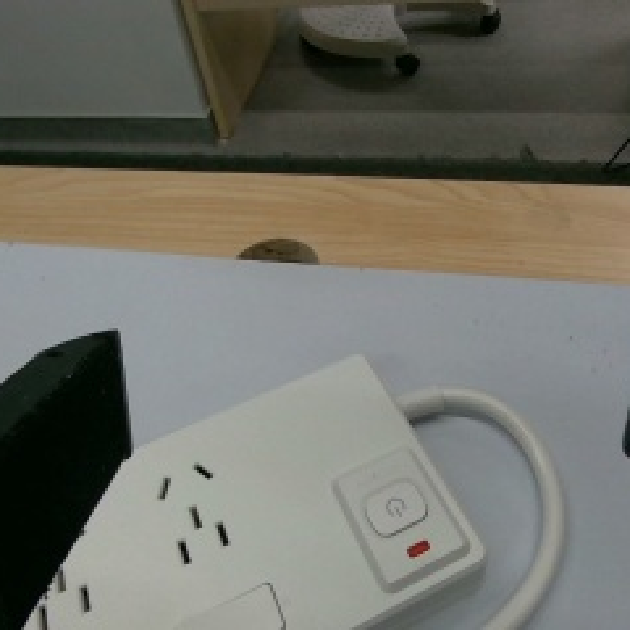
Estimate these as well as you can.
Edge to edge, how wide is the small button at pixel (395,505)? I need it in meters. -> 0.018 metres
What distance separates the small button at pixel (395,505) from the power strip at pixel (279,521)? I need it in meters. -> 0.036 metres
